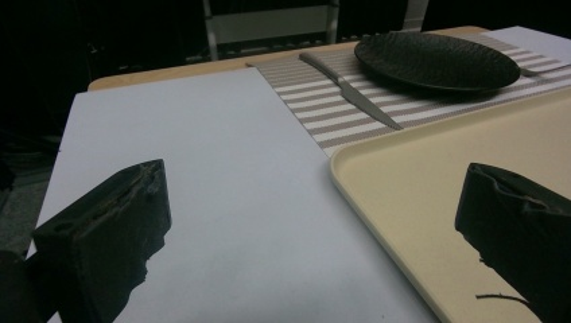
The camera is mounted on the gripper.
- I'd like to know which is nearer the camera: the white sheet at (204, 176) or the knife at (350, 90).
(A) the white sheet
(B) the knife
- A
- I'd like to know which is nearer the camera: the placemat at (317, 101) or the plate at (437, 61).
(A) the plate
(B) the placemat
- B
- I'd like to know which is nearer the camera: the point at (340, 28) or the point at (287, 141).
(A) the point at (287, 141)
(B) the point at (340, 28)
- A
- I'd like to know which is nearer the camera: the point at (428, 294) or the point at (365, 19).
(A) the point at (365, 19)
(B) the point at (428, 294)
- B
- Less than 100mm from the camera: is that where the point at (447, 220) is?
(A) No
(B) Yes
- A
- How far off is the point at (287, 191) from whoever took this picture?
(A) 87mm
(B) 142mm
(C) 53mm
(D) 231mm
- D
- I need the actual distance from the knife at (350, 90) to the white sheet at (204, 176), not the on-screen one.
(A) 109mm
(B) 416mm
(C) 810mm
(D) 213mm
- D
